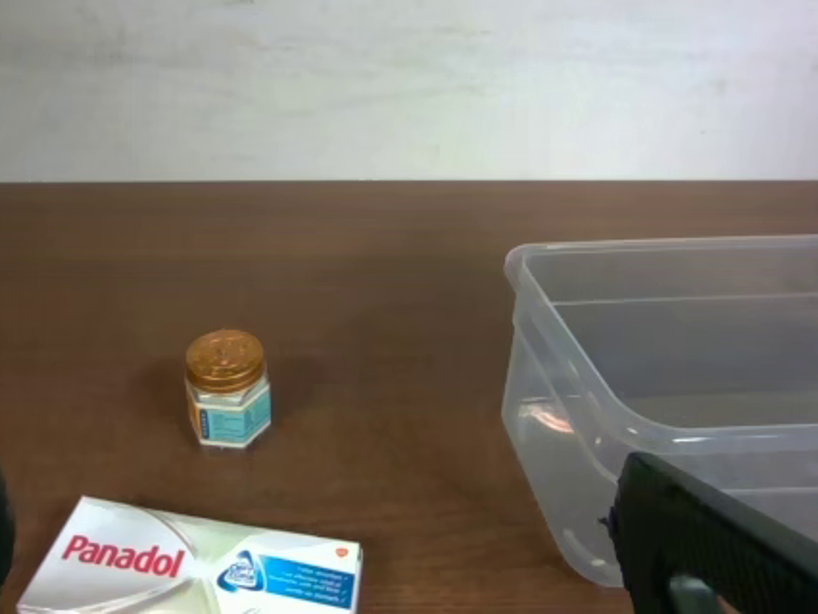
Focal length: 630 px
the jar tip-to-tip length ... 2.4 inches.
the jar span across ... 1.6 inches.
